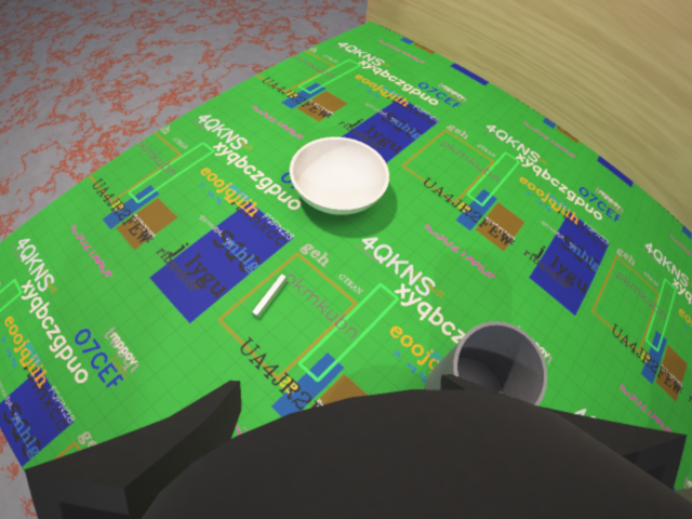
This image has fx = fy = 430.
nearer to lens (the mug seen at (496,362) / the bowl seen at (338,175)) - the mug
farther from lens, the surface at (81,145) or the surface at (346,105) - the surface at (81,145)
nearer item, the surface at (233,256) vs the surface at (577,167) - the surface at (233,256)
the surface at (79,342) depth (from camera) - 33.5 cm
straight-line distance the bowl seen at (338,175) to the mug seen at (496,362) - 25.5 cm
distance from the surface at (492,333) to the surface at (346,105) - 35.9 cm
